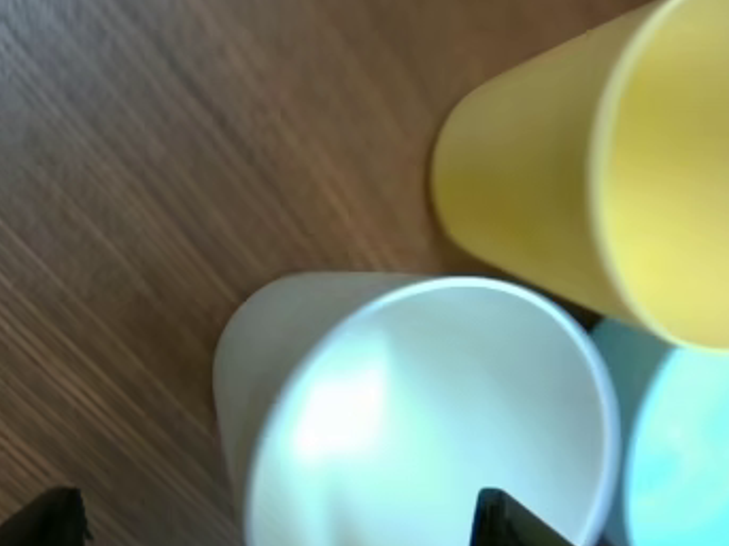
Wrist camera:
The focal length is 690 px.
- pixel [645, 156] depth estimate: 19.6 cm
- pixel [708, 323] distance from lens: 15.8 cm
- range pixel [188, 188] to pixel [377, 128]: 5.9 cm
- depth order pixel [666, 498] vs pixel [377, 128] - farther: pixel [666, 498]
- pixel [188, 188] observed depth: 18.8 cm
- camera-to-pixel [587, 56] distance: 14.7 cm
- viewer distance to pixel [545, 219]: 15.3 cm
